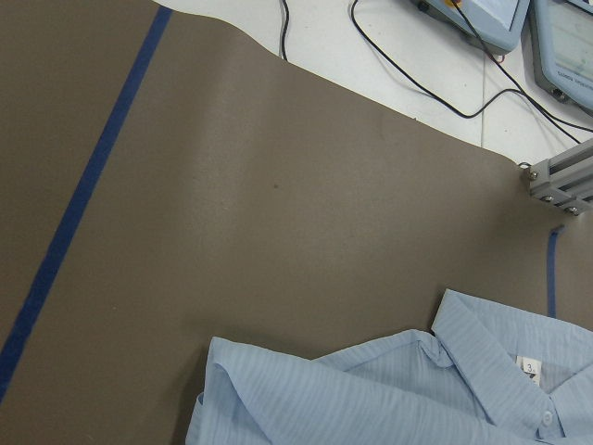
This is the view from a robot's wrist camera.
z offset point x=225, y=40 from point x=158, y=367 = 0.092m.
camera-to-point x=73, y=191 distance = 0.271m.
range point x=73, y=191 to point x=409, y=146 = 0.273m.
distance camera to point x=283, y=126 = 0.345m.
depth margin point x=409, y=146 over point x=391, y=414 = 0.090m.
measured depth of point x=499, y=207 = 0.406m.
